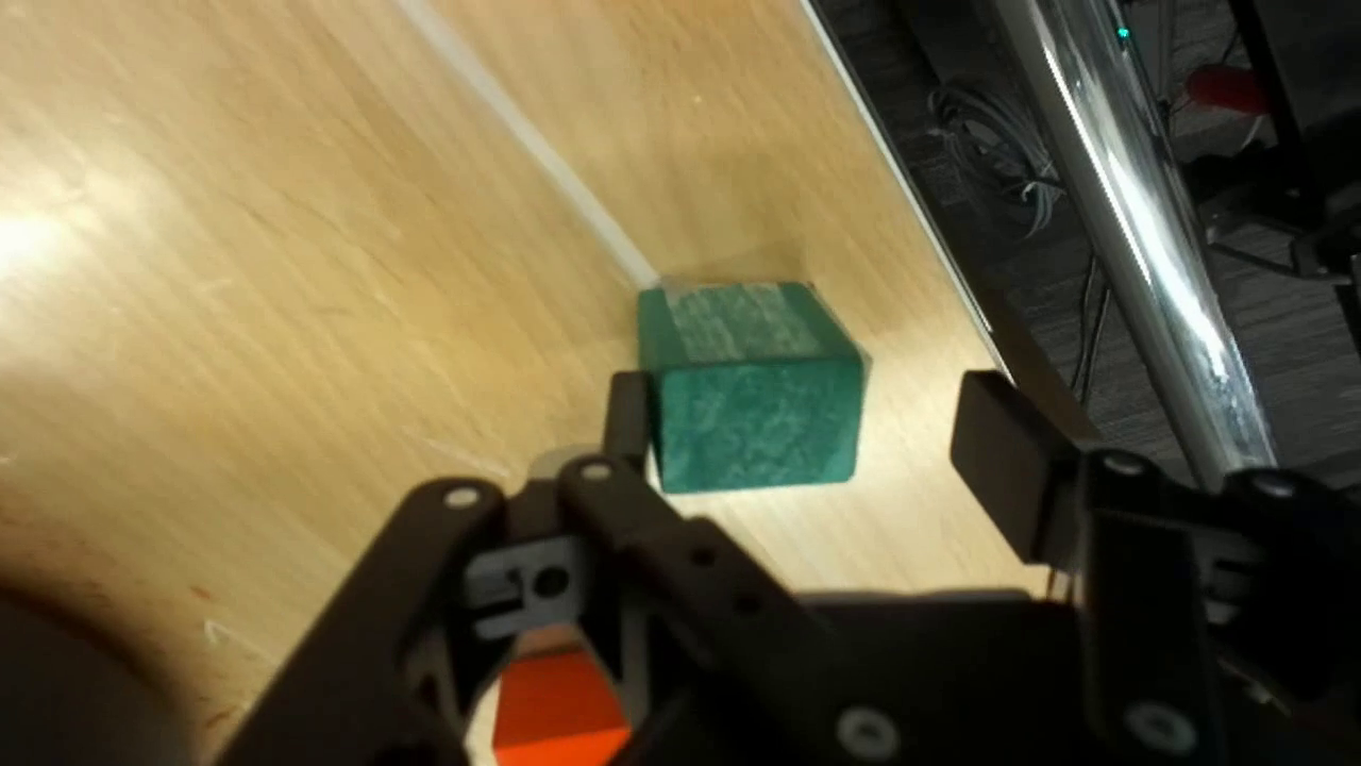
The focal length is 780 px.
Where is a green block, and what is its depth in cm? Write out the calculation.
Position in the image: (755, 427)
Endpoints: (652, 391), (866, 379)
Apparent size = √((866 - 652)² + (391 - 379)²) = 214 px
Real size ≈ 4.0 cm
Depth = focal length · real size / apparent size = 780 · 4.0 / 214 = 14.6 cm
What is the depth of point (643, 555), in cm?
9.2
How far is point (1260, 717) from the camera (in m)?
0.078
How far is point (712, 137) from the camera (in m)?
0.159
